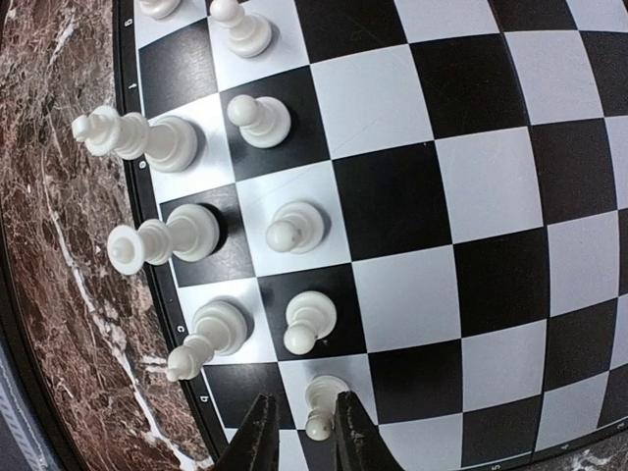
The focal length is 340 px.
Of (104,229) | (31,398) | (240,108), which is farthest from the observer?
(31,398)

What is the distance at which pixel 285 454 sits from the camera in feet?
0.391

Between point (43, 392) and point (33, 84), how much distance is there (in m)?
0.211

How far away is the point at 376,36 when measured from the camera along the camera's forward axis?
0.090 meters

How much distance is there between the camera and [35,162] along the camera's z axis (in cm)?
14.7

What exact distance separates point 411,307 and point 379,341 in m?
0.016

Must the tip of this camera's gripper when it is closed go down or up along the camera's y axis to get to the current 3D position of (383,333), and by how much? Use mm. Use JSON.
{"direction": "up", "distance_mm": 21}

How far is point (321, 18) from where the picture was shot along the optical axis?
0.092m

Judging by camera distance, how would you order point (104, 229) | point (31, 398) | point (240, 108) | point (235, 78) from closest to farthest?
point (240, 108)
point (235, 78)
point (104, 229)
point (31, 398)

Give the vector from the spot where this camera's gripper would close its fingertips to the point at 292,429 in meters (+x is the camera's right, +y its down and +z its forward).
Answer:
(-0.005, 0.023, 0.022)

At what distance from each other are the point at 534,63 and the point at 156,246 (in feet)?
0.413

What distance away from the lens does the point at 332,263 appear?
103 mm

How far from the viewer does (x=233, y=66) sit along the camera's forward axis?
100mm

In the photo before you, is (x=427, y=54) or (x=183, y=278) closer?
(x=427, y=54)

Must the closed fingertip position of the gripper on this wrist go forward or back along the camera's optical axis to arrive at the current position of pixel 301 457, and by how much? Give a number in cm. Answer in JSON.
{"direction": "forward", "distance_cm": 2.4}

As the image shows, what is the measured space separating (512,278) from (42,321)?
0.245 metres

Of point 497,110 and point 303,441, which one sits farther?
point 303,441

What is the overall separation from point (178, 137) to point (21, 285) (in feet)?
0.565

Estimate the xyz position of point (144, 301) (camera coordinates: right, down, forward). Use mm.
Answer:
(-74, 30, 141)

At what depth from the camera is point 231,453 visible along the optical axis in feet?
0.202

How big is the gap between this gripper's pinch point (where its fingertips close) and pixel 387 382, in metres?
0.030

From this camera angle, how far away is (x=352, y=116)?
95 millimetres

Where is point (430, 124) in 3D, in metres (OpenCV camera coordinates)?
(0.037, -0.033, 0.091)

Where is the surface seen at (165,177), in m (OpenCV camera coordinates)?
(-0.049, -0.021, 0.111)

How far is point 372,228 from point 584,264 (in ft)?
0.247

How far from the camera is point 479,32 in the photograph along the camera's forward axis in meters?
0.083

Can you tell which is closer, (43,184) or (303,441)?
(303,441)
